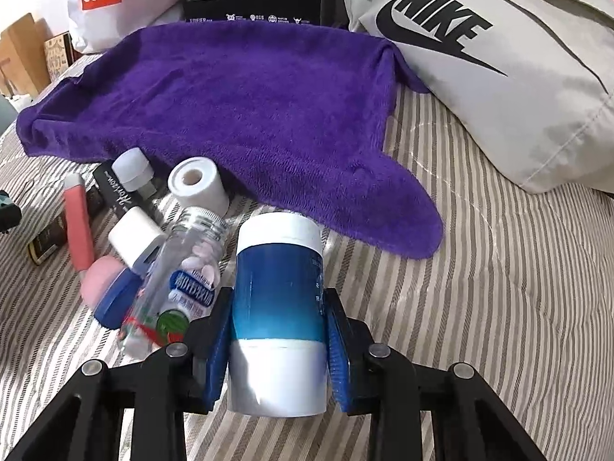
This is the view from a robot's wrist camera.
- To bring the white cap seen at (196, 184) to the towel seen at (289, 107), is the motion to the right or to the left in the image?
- right
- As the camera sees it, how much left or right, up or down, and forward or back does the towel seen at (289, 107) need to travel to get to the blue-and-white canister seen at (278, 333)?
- 0.9 cm to the left, then 12.9 cm down, then 13.6 cm back
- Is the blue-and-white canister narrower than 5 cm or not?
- yes
